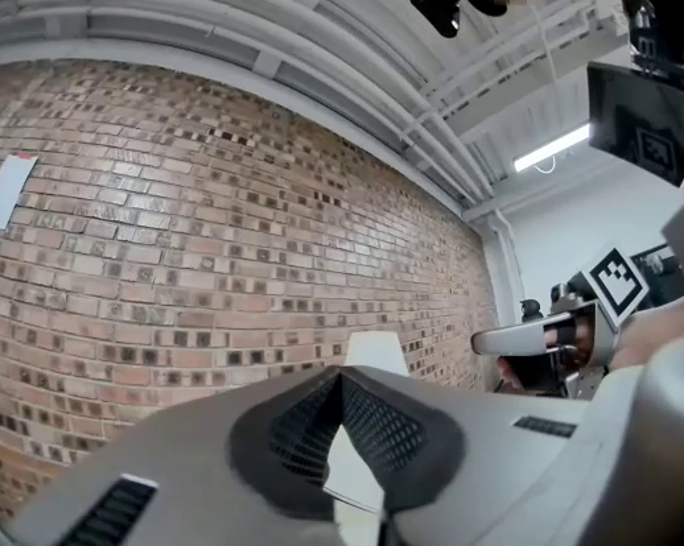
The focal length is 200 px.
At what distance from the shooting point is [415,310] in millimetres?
1200

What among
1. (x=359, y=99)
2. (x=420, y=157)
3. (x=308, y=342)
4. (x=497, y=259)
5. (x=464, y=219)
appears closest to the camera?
(x=308, y=342)

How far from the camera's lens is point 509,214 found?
2.250 m

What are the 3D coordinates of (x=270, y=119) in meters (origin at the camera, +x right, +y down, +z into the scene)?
(-0.368, -0.814, 0.842)

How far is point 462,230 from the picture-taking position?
7.408 feet

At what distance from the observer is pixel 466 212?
2341 mm

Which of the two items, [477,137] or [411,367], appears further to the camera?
[477,137]

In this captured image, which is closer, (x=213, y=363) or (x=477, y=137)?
(x=213, y=363)

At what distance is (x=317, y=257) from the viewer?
84.2 centimetres

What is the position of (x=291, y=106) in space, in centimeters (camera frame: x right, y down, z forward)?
(-29.3, -101.5, 95.8)

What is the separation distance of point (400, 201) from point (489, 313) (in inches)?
79.84

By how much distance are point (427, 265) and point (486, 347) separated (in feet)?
4.408

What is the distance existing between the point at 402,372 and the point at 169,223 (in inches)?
33.87

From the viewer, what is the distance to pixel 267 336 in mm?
637

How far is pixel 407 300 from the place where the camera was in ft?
3.832

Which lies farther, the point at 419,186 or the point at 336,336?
the point at 419,186

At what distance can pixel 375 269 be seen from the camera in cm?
105.2

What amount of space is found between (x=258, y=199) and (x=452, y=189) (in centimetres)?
250.1

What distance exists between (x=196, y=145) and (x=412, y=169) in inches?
69.79

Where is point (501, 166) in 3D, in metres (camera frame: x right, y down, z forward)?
(2.126, -1.381, 2.053)

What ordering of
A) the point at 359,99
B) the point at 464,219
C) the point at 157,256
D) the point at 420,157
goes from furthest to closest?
1. the point at 464,219
2. the point at 420,157
3. the point at 359,99
4. the point at 157,256

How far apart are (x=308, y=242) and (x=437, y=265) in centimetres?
116.5

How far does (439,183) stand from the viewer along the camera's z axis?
215.1 centimetres
